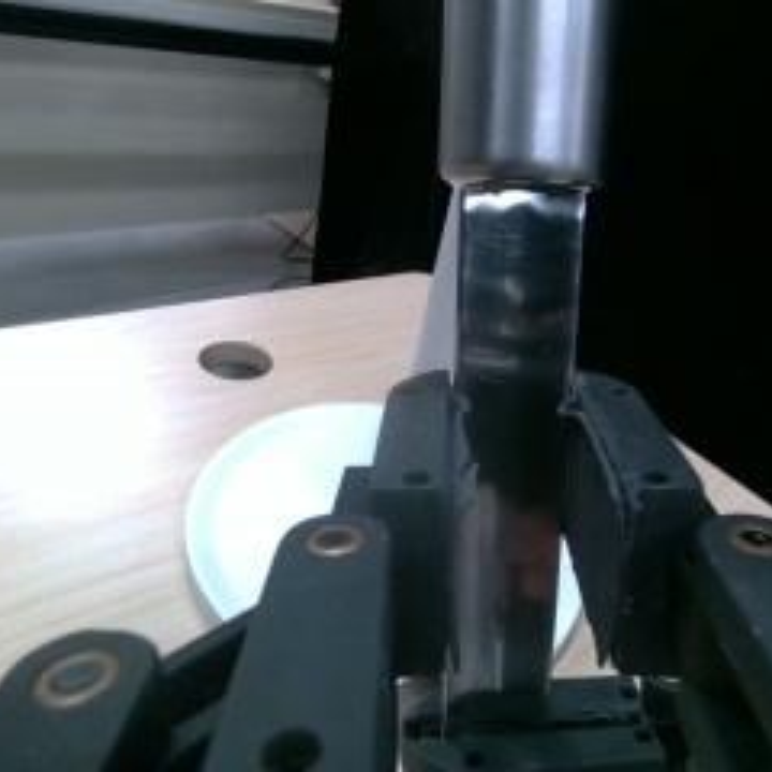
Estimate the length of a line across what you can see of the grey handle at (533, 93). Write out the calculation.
Physical span ≈ 2.3 cm
Opposite edges: (442, 93), (603, 93)
Span in the image = 603 − 442 = 161 px
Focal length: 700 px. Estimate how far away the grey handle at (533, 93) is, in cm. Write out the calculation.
Depth = focal length × physical span / span in the image = 700 × 2.3 / 161 = 10.0 cm
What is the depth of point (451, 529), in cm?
8.0
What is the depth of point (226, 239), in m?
2.052
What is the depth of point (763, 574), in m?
0.065
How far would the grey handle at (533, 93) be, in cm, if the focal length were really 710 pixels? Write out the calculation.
Depth = focal length × physical span / span in the image = 710 × 2.3 / 161 = 10.1 cm
